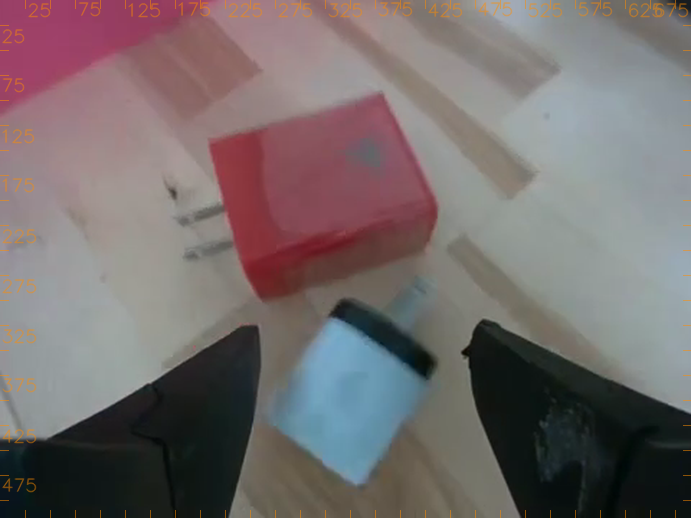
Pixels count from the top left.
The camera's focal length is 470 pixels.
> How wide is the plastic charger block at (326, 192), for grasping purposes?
Just about 55 mm.
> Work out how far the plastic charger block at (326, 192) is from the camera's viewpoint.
About 128 mm.
